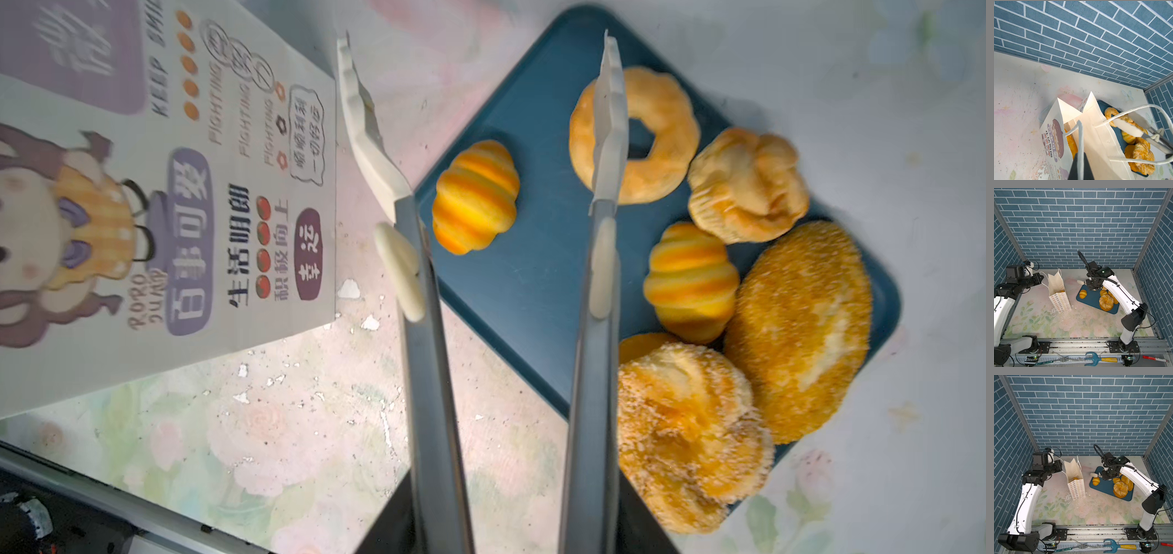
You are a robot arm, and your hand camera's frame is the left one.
Measured sideways from the fingers, the position of the tray at column 530, row 277 is 2.4 cm to the right.
The lateral move that lines the hand up with the fake bread at column 800, row 324 is 21.3 cm to the right.
The forward offset of the tray at column 530, row 277 from the gripper's fingertips along the tool axis is 23.3 cm.
Along the tool axis, the fake bread at column 800, row 324 sits beyond the tool tip by 15.9 cm.
